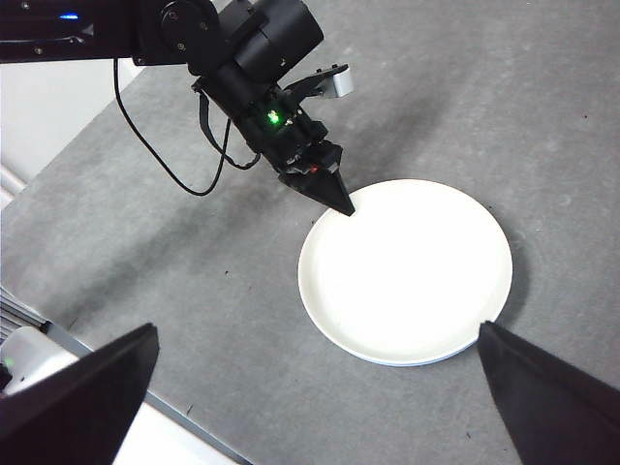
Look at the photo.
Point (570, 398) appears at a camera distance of 83 mm.
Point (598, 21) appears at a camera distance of 588 mm.
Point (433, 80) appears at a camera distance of 617 mm.
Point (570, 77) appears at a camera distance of 547 mm.
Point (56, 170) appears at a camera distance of 761 mm.
